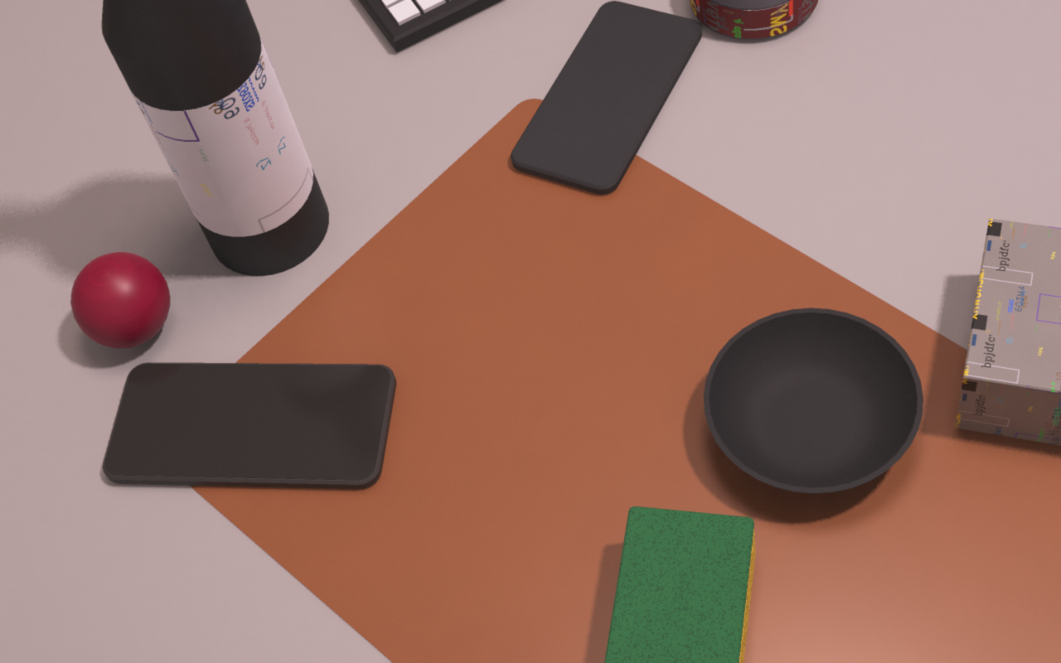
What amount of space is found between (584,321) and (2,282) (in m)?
0.371

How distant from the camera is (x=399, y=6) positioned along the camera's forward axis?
1.035 m

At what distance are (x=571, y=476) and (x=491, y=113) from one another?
0.890 feet

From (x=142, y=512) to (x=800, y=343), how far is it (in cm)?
37.5

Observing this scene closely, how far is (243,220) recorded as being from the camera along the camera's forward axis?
0.900 meters

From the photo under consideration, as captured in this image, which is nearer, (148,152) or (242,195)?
(242,195)

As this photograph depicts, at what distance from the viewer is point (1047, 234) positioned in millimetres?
819

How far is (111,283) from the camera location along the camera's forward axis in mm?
886

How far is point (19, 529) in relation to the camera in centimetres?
86.8

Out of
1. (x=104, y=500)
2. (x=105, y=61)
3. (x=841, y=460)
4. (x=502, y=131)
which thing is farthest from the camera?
(x=105, y=61)

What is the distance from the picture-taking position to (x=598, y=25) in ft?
3.317

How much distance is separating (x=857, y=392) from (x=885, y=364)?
22 mm

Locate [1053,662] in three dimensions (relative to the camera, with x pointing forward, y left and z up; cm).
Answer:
(74.4, -25.1, -15.9)

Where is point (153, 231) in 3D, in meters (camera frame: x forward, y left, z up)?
(0.977, 0.237, 0.063)

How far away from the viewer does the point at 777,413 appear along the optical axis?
2.744ft

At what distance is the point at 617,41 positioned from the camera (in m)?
1.001

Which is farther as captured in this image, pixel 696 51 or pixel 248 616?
pixel 696 51
